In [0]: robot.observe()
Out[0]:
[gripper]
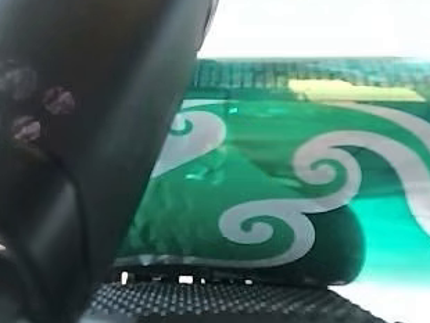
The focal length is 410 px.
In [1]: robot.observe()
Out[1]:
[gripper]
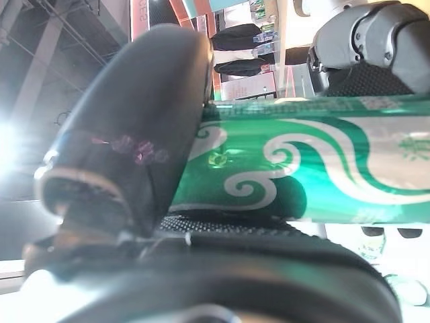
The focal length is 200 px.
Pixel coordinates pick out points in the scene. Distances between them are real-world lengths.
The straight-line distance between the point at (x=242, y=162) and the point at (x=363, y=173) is 4 centimetres.
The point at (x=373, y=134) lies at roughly 7 centimetres from the camera.
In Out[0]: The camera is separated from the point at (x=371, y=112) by 9 centimetres.
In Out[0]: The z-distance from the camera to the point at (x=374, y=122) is 9 centimetres.
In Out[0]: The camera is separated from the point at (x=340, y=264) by 9 centimetres.
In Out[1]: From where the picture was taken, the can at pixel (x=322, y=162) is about 7 centimetres away.
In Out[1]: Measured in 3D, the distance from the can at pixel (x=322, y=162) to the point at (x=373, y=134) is 2 centimetres.
